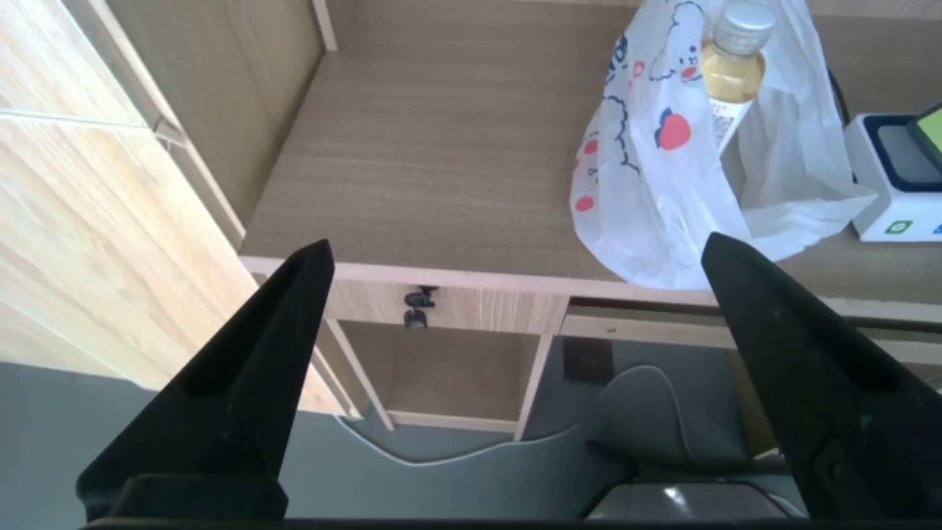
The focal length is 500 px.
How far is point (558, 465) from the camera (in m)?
0.991
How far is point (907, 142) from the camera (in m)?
0.444
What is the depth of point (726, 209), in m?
0.332
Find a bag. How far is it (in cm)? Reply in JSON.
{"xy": [664, 192], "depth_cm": 35.7}
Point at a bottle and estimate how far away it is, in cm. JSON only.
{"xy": [732, 66], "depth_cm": 36.6}
